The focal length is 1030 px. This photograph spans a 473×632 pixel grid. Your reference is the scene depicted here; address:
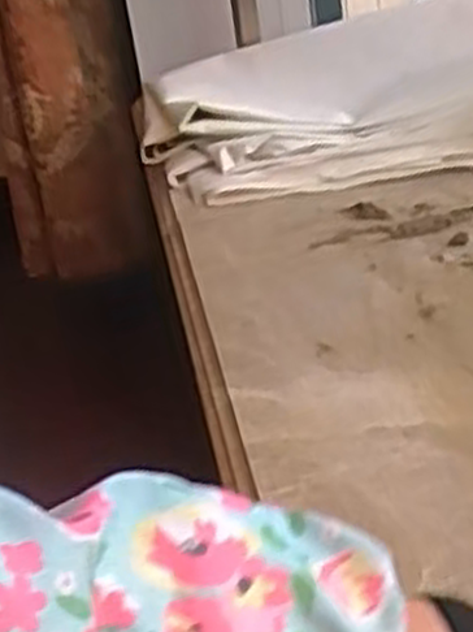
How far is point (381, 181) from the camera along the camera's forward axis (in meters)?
1.17

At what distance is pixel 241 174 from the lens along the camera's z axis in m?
1.21

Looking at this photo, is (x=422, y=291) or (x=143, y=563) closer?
(x=143, y=563)

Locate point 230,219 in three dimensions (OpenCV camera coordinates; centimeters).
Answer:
(-0.5, -10.5, 114.6)

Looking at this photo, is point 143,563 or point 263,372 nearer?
point 143,563

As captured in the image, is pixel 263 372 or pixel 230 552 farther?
pixel 263 372

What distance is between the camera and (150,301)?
168.5 cm

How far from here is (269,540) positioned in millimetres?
339

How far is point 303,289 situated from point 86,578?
0.67 metres

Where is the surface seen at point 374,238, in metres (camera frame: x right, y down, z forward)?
(0.137, -0.076, 1.018)

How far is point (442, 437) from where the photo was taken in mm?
687

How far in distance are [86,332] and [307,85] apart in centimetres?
62.7

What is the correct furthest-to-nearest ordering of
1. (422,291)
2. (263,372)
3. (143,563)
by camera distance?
(422,291), (263,372), (143,563)

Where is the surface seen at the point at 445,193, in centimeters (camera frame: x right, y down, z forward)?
(22.3, -13.0, 109.8)

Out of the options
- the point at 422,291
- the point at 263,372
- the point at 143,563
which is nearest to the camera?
the point at 143,563

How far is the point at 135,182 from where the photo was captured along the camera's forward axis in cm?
172.2

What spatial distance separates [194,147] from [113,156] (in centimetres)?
47.6

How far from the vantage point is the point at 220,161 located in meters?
1.23

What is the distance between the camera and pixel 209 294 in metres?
0.97

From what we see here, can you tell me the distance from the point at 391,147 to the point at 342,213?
16.3 cm

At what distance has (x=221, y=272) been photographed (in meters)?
1.01

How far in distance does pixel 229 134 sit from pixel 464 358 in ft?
1.84

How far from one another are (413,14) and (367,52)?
0.289 ft
